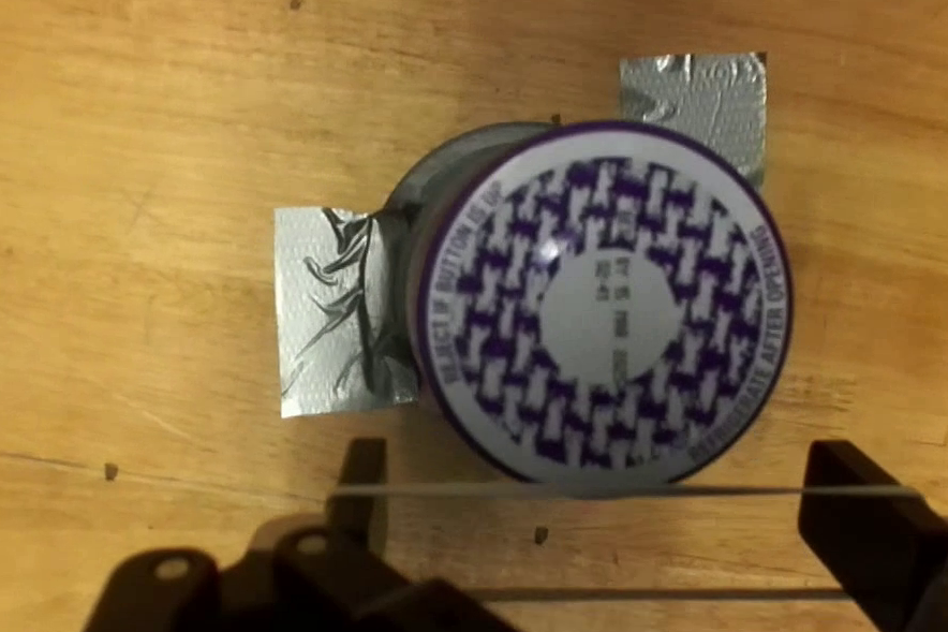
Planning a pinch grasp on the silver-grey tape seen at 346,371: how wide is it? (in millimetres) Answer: roughly 39 millimetres
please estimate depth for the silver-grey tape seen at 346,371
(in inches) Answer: It's about 10.7 inches away.
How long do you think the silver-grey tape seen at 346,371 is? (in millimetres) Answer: Maybe 68 millimetres.
